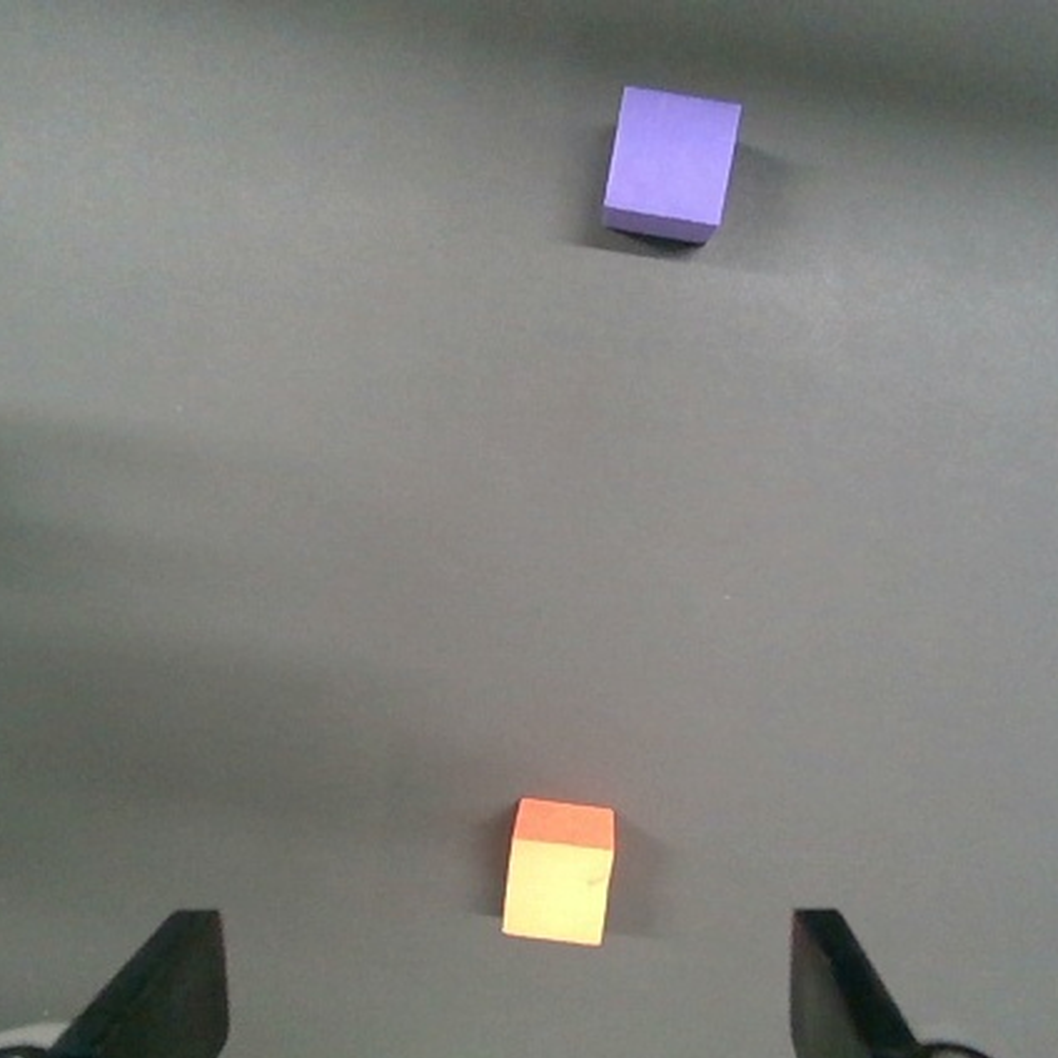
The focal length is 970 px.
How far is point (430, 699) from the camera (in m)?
0.62
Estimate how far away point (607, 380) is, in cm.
57.7
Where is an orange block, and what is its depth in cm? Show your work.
Position in the image: (560, 862)
Endpoints: (551, 940), (568, 804)
Span in the image = sqrt((568 - 551)**2 + (940 - 804)**2) = 137 px
Real span ~ 8.3 cm
Depth = focal length * real span / span in the image = 970 * 8.3 / 137 = 58.8 cm
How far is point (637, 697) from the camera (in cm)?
61.4
